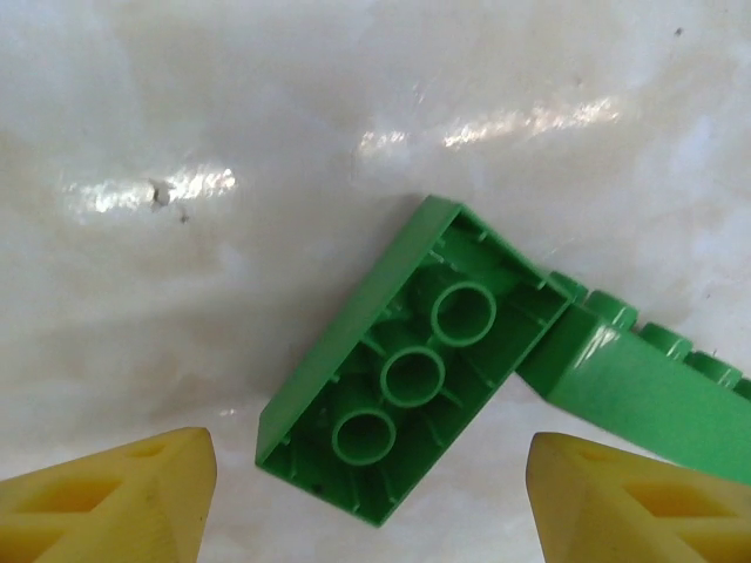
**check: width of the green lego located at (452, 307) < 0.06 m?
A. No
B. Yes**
B

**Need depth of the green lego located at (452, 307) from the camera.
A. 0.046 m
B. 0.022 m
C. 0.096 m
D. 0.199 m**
C

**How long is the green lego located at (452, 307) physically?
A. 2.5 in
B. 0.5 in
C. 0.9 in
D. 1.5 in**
A

